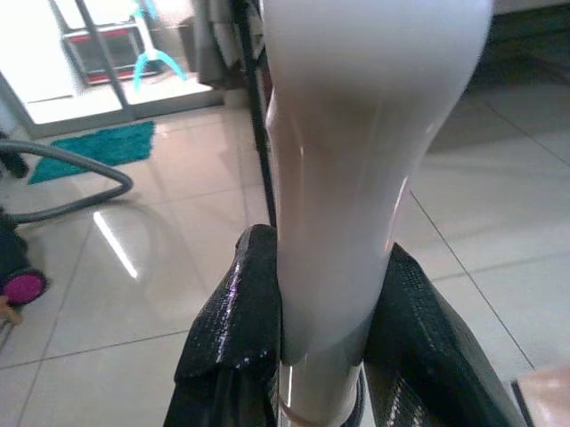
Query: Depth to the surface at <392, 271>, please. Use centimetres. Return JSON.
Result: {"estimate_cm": 7.0}
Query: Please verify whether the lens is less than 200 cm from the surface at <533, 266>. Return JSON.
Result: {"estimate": true}
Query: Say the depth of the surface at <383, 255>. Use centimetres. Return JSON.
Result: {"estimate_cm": 6.0}
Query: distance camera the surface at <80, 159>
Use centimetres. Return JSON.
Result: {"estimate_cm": 98.5}
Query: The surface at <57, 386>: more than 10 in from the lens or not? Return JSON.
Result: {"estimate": true}
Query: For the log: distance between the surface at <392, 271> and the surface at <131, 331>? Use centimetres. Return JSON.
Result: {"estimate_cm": 93.9}
